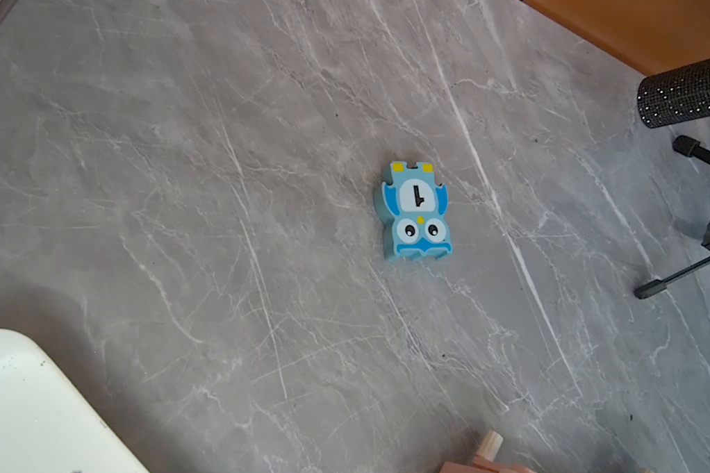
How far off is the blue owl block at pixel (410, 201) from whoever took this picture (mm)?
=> 349 millimeters
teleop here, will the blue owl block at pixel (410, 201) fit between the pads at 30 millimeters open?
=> No
